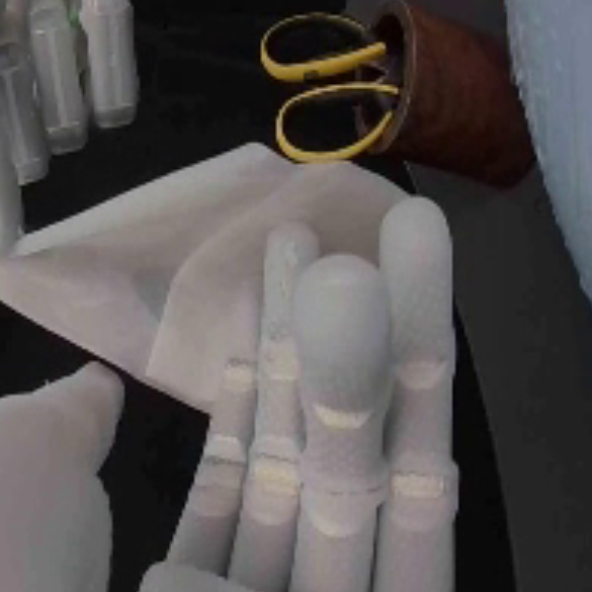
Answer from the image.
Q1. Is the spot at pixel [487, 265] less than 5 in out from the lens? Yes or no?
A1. no

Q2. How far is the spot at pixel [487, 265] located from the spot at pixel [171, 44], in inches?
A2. approximately 37.4 in

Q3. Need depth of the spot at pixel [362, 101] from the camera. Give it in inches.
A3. approximately 10.9 in

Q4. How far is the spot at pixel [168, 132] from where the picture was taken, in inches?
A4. approximately 33.0 in

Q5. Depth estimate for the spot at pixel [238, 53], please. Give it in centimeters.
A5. approximately 102.5 cm

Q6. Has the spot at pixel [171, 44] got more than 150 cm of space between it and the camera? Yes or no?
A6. no

